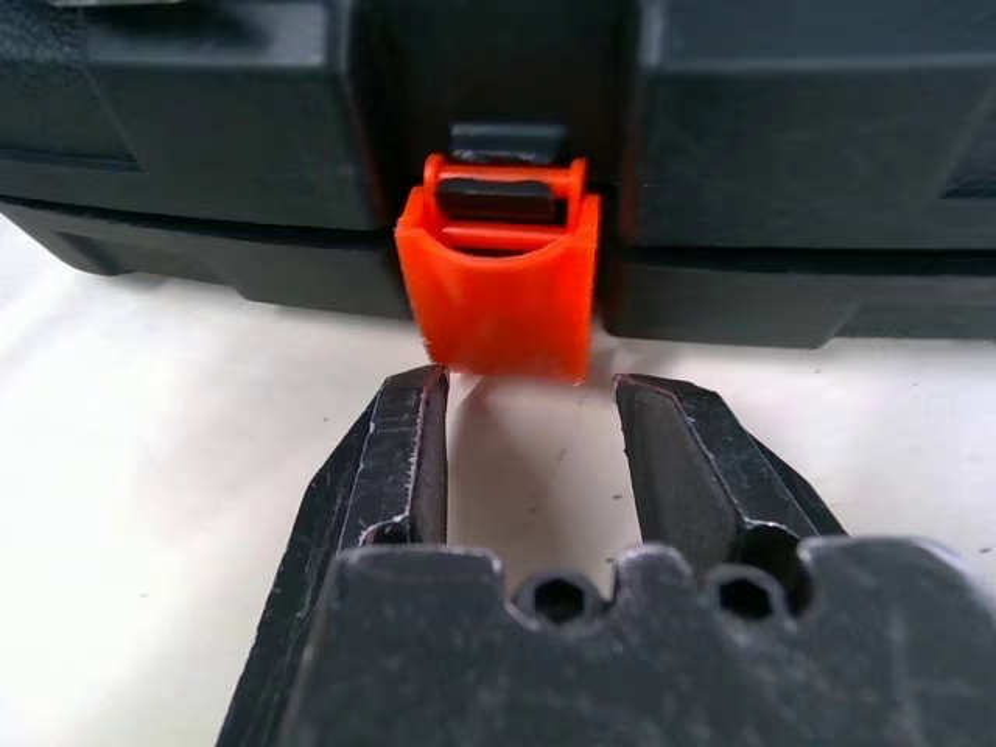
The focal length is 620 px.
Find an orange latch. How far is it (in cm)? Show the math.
Pixel: (498, 280)
Opposite edges: (398, 257), (597, 272)
Span in the image = √((597 - 398)² + (272 - 257)²) = 200 px
Actual span ≈ 2.7 cm
Depth = focal length × actual span / span in the image = 620 × 2.7 / 200 = 8.4 cm
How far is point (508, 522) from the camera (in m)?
0.103
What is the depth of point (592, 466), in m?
0.106
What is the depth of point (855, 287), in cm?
8.3
